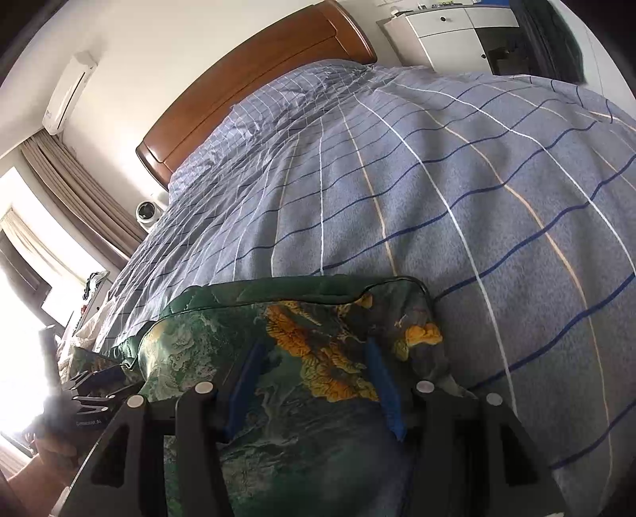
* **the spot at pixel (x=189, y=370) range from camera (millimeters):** 107
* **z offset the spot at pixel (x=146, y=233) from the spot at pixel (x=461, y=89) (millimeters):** 1833
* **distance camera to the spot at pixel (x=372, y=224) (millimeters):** 174
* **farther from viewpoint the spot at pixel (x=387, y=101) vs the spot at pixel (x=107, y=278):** spot at pixel (x=107, y=278)
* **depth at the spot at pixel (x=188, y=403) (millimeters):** 66
